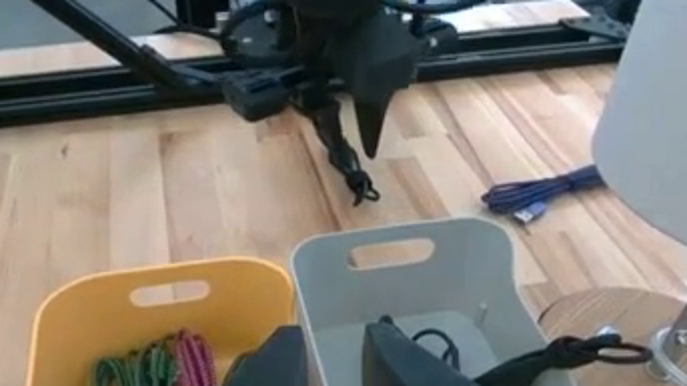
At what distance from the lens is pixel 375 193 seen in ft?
1.833

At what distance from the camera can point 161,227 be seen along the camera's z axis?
52.2 cm

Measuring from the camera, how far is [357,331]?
436 mm

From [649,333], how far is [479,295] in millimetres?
104

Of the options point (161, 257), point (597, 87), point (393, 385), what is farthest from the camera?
point (597, 87)

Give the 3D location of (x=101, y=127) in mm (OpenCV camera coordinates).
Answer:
(-247, -68, 643)

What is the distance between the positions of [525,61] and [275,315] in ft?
1.629

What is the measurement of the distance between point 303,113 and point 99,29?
23.3 cm

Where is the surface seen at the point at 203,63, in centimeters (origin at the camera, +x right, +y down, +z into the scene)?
(-15.7, -14.4, 71.9)

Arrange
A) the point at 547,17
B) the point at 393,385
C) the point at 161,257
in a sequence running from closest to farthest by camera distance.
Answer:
the point at 393,385 < the point at 161,257 < the point at 547,17

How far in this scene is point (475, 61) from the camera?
0.745 metres

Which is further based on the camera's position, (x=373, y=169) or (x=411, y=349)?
(x=373, y=169)

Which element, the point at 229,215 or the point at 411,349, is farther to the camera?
the point at 229,215

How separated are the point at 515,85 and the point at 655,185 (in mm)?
480

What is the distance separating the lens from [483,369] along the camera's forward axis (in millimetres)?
416

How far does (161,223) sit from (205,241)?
0.046 metres

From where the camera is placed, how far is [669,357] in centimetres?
38.2

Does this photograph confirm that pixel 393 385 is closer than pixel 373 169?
Yes

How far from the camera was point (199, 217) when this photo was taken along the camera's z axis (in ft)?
1.758

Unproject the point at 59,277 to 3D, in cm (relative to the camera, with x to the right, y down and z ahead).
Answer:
(-21.7, 6.4, 47.0)

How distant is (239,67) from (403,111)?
0.619ft

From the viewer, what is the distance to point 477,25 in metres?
0.839

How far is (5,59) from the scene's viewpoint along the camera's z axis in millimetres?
747
